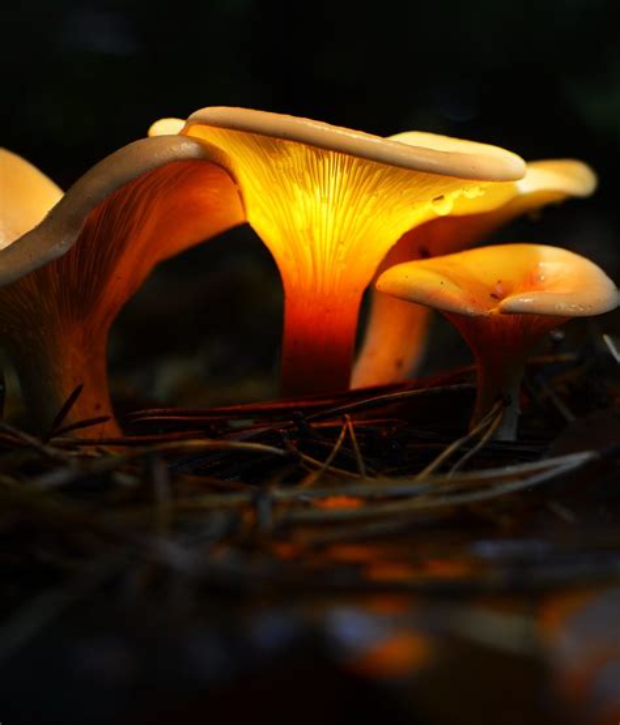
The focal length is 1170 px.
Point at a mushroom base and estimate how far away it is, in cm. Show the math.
Location: (501, 359)
Edges: (495, 438), (506, 314)
Apparent span = √((506 − 495)² + (438 − 314)²) = 124 px
Real span ≈ 1.9 cm
Depth = focal length × real span / apparent span = 1170 × 1.9 / 124 = 17.9 cm
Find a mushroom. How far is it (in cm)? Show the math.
Location: (334, 214)
Edges: (284, 392), (365, 133)
Apparent span = √((365 − 284)² + (392 − 133)²) = 271 px
Real span ≈ 4.2 cm
Depth = focal length × real span / apparent span = 1170 × 4.2 / 271 = 18.1 cm
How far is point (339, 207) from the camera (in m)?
0.181
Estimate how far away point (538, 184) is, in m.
0.191
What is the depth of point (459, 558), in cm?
13.2
